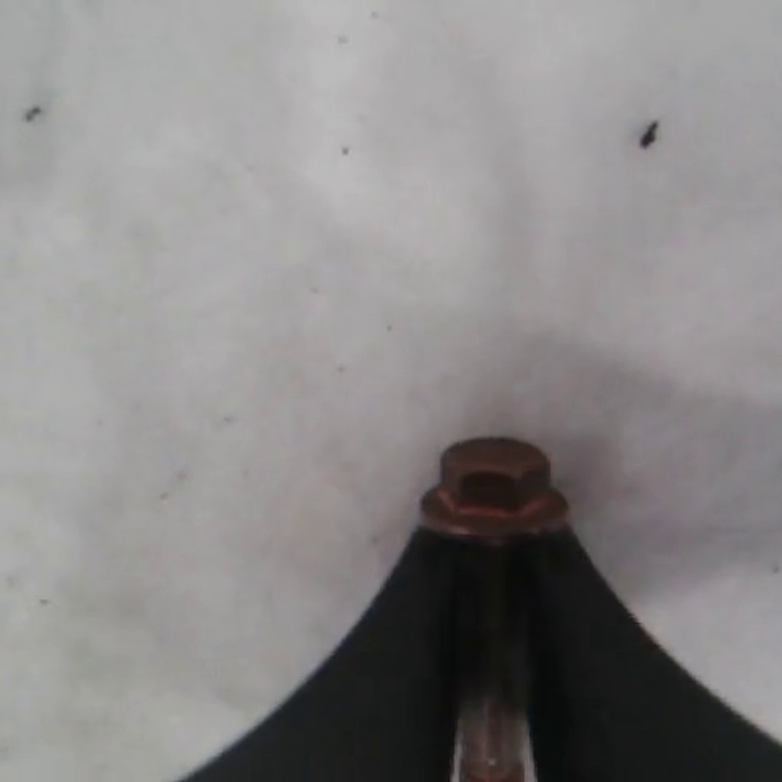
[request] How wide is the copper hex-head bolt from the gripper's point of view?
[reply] 1.7 cm
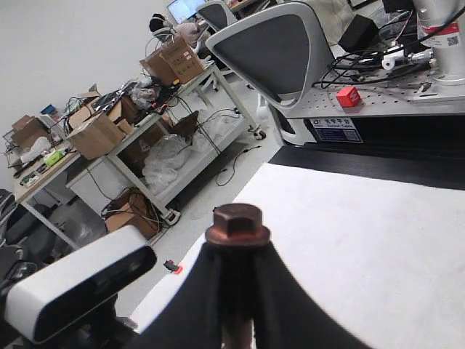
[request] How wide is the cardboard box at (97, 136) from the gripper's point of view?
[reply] 25.4 cm
